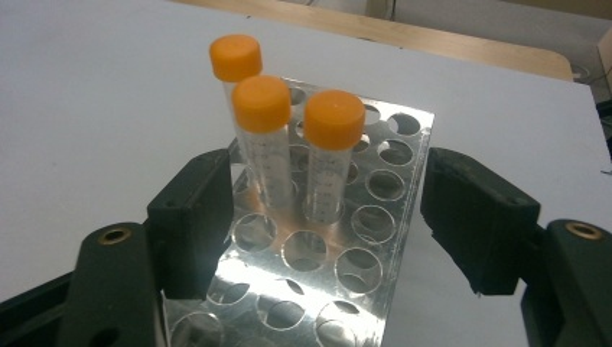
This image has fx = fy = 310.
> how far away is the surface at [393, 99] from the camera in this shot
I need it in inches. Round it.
12 in.
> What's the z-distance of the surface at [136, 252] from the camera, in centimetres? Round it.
6 cm.
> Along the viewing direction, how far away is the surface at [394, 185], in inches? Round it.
6 in.
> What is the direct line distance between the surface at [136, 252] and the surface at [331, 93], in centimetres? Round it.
8 cm.
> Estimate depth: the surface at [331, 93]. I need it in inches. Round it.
4 in.
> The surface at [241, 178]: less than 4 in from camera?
No.
